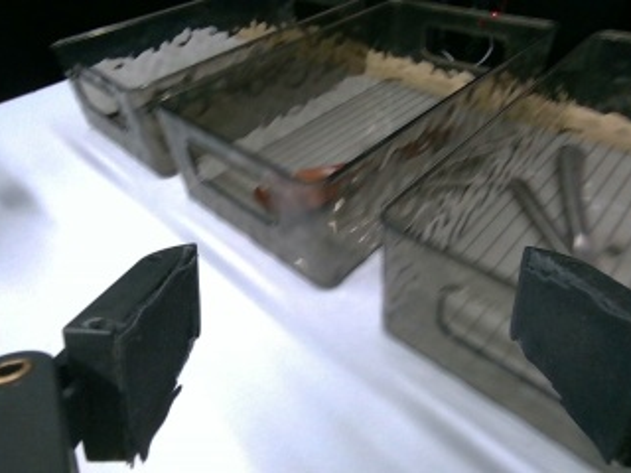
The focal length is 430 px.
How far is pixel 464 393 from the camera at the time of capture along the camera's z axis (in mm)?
196

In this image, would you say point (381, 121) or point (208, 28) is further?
point (208, 28)

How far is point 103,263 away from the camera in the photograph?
0.279 m

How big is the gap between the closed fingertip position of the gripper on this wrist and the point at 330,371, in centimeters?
11.4

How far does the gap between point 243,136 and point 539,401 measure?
286mm

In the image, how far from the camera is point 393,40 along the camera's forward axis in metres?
0.420

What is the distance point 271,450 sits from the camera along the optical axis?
0.185 m

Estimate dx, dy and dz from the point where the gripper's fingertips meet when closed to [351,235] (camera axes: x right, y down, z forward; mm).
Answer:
(12, -7, 121)

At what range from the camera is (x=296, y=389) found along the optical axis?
0.204m

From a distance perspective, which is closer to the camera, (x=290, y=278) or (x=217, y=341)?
(x=217, y=341)

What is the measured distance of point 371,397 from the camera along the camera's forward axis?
198 millimetres

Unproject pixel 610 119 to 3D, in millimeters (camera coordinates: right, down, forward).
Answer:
(221, -88, 321)

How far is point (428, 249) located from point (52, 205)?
0.985 ft

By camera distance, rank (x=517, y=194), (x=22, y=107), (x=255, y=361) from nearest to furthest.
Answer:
(x=255, y=361) < (x=517, y=194) < (x=22, y=107)

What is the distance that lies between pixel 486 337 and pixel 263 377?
10.6 centimetres

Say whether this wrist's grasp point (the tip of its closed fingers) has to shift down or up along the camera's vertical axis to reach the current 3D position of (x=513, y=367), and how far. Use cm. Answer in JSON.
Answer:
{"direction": "down", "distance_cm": 4.5}

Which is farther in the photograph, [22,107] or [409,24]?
[22,107]

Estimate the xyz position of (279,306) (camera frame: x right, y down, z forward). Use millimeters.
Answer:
(-21, 39, 241)

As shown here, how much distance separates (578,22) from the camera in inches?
46.74

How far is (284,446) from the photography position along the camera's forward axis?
186mm

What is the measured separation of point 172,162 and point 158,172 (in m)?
0.014

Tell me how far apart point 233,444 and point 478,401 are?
111mm

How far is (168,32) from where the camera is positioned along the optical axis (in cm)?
44.5

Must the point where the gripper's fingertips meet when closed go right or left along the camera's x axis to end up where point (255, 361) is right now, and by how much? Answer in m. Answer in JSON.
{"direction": "left", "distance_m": 0.039}

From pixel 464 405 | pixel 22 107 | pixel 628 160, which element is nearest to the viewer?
pixel 464 405

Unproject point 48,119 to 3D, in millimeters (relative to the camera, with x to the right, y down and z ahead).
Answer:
(-278, -122, 441)

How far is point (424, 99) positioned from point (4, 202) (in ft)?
1.213
